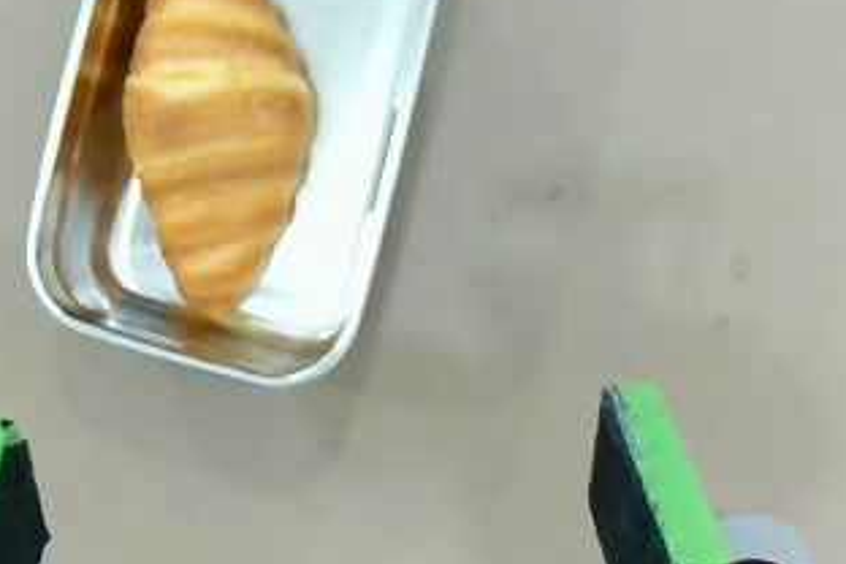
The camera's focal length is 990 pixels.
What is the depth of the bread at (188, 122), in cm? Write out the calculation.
Physical size ≈ 7.1 cm
Edge pixels: (122, 106), (307, 152)
Apparent size = √((307 − 122)² + (152 − 106)²) = 191 px
Distance = focal length × physical size ÷ apparent size = 990 × 7.1 ÷ 191 = 36.8 cm
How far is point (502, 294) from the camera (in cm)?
37.1
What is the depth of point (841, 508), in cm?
33.6
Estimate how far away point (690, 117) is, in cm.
35.8
